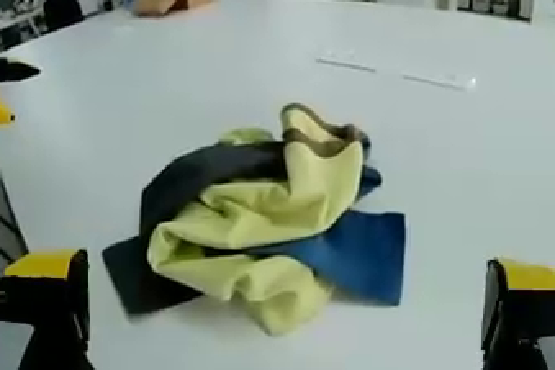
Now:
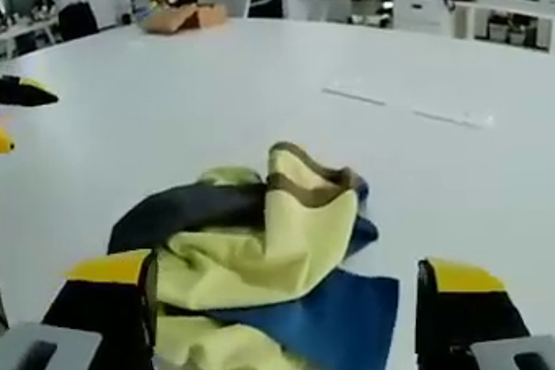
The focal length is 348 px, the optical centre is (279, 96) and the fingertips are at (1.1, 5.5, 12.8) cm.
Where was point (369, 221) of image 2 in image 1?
[373, 169]
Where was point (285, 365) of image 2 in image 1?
[317, 290]
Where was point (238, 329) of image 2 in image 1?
[275, 260]
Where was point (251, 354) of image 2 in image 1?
[289, 281]
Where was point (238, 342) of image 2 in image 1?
[277, 272]
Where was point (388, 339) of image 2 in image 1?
[401, 264]
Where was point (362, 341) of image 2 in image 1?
[379, 266]
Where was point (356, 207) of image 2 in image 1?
[361, 156]
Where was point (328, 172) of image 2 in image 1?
[333, 129]
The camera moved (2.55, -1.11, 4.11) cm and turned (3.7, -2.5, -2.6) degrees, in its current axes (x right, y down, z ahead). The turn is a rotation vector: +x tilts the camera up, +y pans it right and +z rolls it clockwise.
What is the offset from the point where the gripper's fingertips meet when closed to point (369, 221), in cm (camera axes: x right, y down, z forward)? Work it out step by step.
In image 1: (373, 169)
Lens distortion: too large to triangulate
Depth by eye ≈ 28.8 cm
Right of the camera ≈ 8.0 cm
Down from the camera ≈ 11.1 cm
From the fingertips = (right, down, depth) - fingertips = (8.0, 11.1, 28.8) - (1.1, 5.5, 12.8) = (6.9, 5.6, 16.0) cm
Between the fingers? no
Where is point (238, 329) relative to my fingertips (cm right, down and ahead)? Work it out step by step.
In image 1: (275, 260)
Lens distortion: too large to triangulate
Depth by eye ≈ 17.1 cm
Right of the camera ≈ -2.4 cm
Down from the camera ≈ 13.8 cm
From the fingertips = (right, down, depth) - fingertips = (-2.4, 13.8, 17.1) - (1.1, 5.5, 12.8) = (-3.5, 8.3, 4.3) cm
Between the fingers? no
